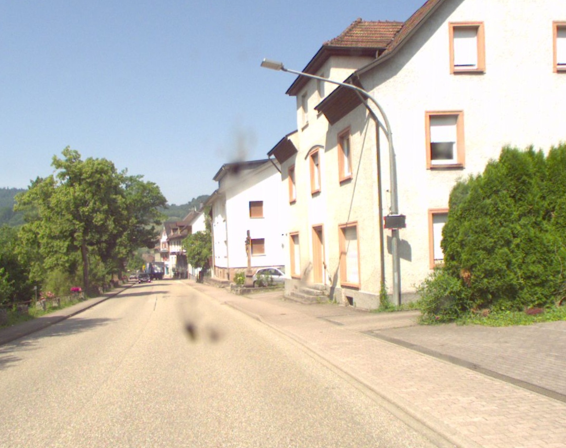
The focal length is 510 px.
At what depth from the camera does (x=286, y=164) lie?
1034 inches

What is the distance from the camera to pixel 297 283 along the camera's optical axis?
972 inches

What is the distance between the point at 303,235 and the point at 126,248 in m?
51.3

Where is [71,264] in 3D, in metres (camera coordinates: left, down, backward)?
(15.62, 2.91, -35.22)

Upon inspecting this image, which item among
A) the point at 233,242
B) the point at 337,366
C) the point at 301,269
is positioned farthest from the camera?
the point at 233,242

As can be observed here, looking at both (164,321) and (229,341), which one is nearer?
(229,341)

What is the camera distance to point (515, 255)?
38.8 ft

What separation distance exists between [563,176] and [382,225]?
503 centimetres

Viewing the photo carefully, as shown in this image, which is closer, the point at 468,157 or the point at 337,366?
the point at 337,366

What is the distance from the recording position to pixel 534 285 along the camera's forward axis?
1188 centimetres

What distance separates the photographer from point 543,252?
465 inches

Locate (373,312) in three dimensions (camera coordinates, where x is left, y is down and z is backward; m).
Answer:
(-2.54, 2.61, -15.39)

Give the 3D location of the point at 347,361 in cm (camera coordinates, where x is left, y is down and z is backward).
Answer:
(-97, 219, -827)

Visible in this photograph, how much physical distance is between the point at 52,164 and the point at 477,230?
29.1 metres

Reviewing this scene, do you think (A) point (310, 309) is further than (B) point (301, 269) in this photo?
No

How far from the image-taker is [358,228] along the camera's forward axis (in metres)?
17.5

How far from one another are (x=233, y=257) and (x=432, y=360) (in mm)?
32824

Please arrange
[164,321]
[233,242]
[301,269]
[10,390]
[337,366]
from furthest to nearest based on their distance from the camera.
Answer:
[233,242] → [301,269] → [164,321] → [337,366] → [10,390]

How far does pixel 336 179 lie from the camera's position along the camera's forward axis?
19.3 metres

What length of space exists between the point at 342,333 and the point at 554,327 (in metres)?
3.93

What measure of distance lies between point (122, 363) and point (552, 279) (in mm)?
9272

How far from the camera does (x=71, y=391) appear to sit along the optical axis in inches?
243

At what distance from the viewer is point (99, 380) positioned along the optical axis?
6826mm
